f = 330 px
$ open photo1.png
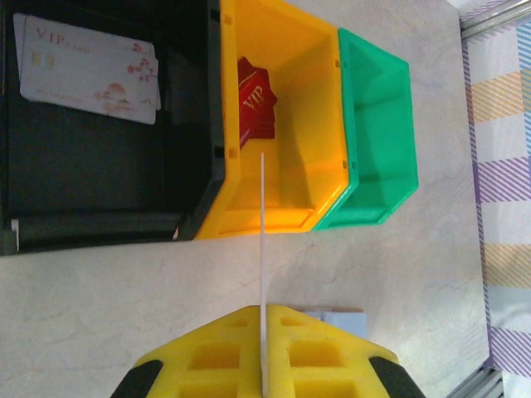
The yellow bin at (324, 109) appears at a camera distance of 0.287 metres.
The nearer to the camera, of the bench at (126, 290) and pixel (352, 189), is the bench at (126, 290).
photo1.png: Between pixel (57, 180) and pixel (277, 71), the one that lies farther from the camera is pixel (277, 71).
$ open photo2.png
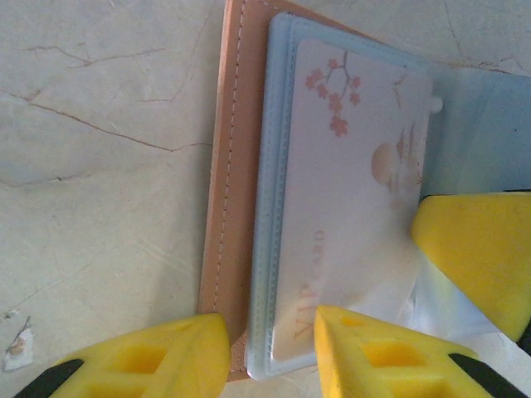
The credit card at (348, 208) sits 0.091 metres from the camera.
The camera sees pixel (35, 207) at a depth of 0.068 metres.
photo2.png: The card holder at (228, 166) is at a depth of 0.081 metres.
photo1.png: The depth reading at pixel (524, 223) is 0.644 metres.
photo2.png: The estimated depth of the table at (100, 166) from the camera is 0.073 metres.
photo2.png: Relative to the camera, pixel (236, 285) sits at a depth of 0.085 metres.
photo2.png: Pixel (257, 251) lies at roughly 0.082 metres from the camera.
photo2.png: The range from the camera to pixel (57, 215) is 0.070 metres.
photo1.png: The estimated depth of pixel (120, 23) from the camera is 0.242 metres.
